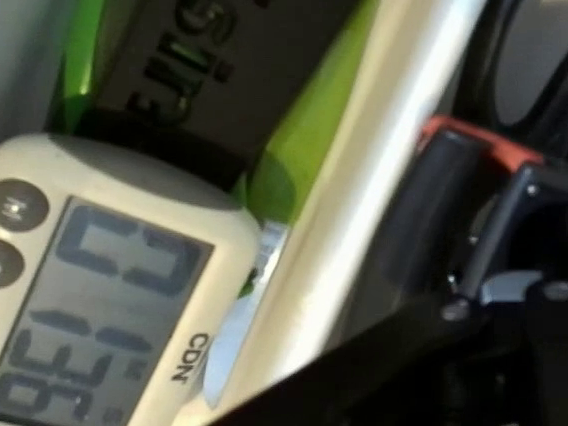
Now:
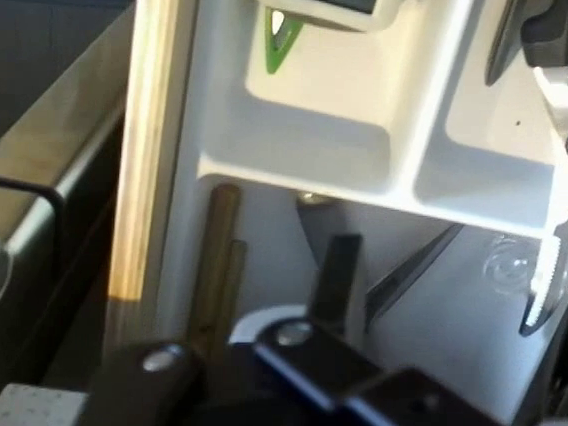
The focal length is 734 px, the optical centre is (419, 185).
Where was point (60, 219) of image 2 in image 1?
out of view
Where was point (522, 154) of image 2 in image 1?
out of view
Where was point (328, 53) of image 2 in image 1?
out of view
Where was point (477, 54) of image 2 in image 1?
out of view
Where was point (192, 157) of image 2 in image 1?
out of view
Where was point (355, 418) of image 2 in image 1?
on the gripper
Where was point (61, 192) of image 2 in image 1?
out of view
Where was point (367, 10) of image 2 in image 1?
out of view
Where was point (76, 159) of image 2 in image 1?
out of view
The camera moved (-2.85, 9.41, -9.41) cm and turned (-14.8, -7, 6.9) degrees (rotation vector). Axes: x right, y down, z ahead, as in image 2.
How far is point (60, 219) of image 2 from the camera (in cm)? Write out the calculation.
In image 1: out of view, so can't triangulate
Depth by eye ≈ 30.1 cm
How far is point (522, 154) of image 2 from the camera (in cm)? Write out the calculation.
In image 1: out of view, so can't triangulate
Depth by eye ≈ 36.8 cm
